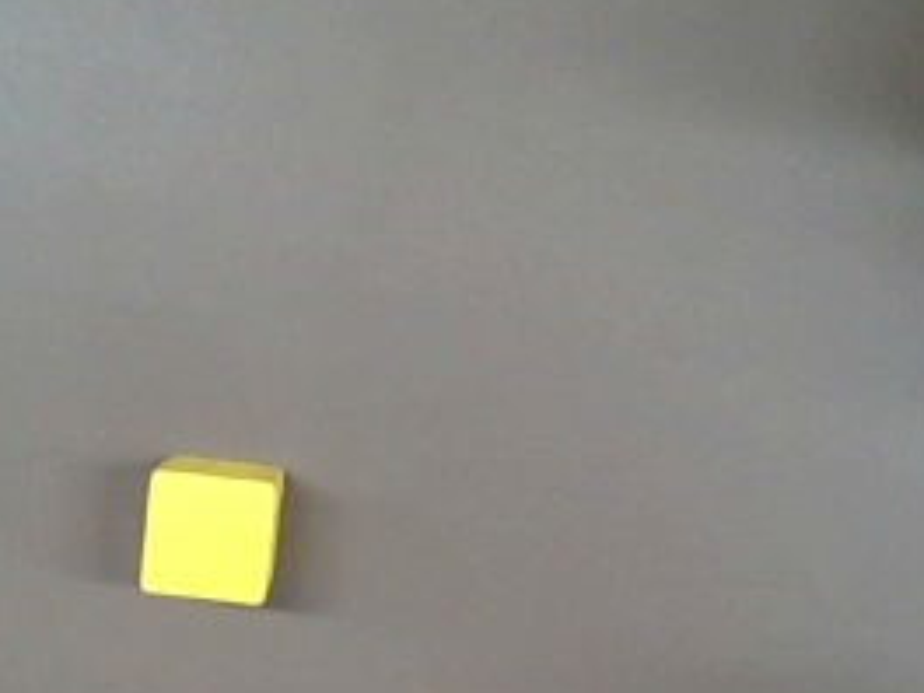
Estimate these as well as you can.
From this photo, how wide is the block? Round it. Answer: Approximately 5 cm
how far away is the block from the camera in this shot
Round it. Answer: Approximately 53 cm
